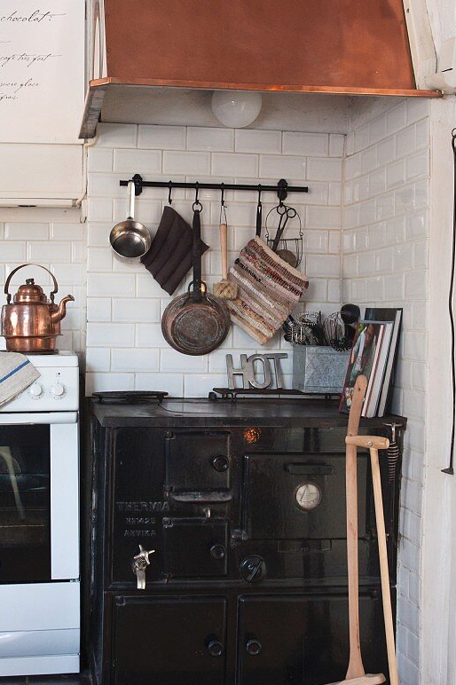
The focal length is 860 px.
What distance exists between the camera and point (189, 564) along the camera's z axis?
254cm

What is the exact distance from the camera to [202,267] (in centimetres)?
315

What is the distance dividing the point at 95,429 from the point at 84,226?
2.87 feet

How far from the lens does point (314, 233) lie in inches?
127

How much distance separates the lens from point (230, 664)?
2.58 meters

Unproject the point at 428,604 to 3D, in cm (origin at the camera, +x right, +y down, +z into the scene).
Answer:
(56, 73, 248)

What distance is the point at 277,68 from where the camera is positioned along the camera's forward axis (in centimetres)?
241

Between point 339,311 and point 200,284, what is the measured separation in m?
0.53

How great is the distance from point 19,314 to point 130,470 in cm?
74

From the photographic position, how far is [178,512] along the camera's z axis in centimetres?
253

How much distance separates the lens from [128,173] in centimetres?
306

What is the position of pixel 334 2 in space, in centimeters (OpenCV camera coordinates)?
(32, -100, 249)

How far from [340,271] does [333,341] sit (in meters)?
0.31

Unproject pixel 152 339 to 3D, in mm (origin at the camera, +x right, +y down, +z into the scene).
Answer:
(-274, -12, 3103)

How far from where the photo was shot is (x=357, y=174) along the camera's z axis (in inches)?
121

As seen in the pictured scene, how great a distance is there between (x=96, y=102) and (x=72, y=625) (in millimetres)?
1669

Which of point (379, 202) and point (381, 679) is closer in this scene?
point (381, 679)

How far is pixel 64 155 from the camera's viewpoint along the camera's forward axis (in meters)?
2.96

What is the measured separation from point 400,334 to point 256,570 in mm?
814

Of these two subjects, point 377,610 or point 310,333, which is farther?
point 310,333
